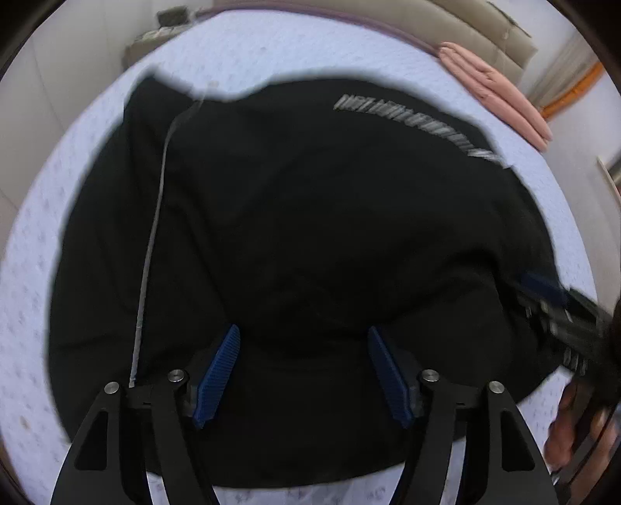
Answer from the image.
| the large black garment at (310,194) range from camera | 12 cm |
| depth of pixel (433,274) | 11 cm |
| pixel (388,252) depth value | 11 cm |
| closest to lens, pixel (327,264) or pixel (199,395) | pixel (199,395) |
